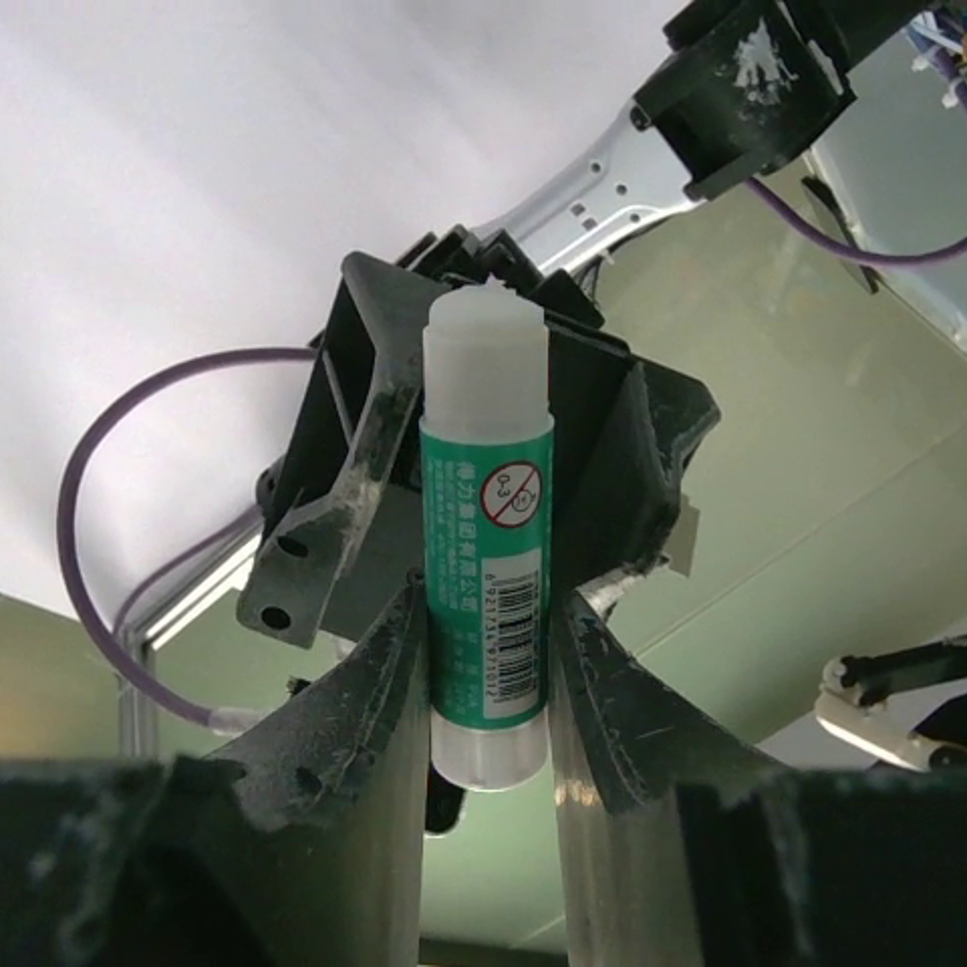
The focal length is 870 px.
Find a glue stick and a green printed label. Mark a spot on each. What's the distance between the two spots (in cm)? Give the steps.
Glue stick: at (484, 337), depth ≈ 11.2 cm
Green printed label: at (484, 482), depth ≈ 11.8 cm
Gap in the image plane ≈ 1.9 cm
Depth gap = 11.8 - 11.2 = 0.6 cm
Total distance = sqrt(gap in the image plane^2 + depth gap^2) = sqrt(1.9^2 + 0.6^2) = 2.0 cm
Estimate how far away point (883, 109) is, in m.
0.607
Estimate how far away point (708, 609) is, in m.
1.696
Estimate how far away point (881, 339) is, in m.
1.387
